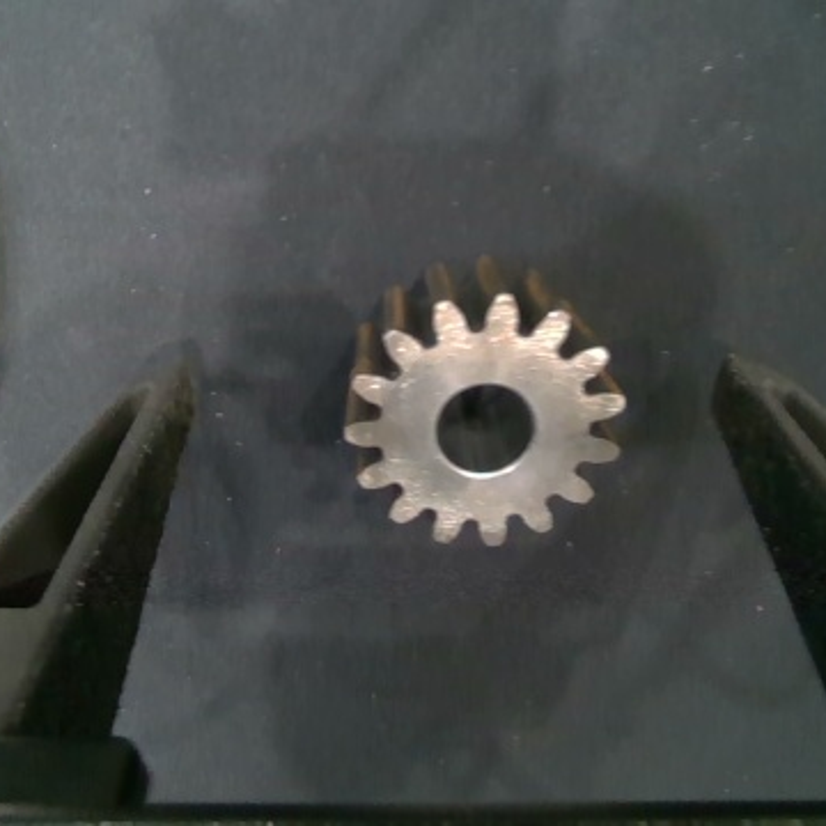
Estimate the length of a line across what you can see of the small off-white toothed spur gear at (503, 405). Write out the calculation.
Physical size ≈ 3.9 cm
Edges: (351, 385), (608, 419)
Size in pixels = √((608 - 351)² + (419 - 385)²) = 259 px
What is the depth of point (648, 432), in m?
0.14
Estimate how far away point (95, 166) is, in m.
0.12
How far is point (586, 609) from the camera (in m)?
0.16
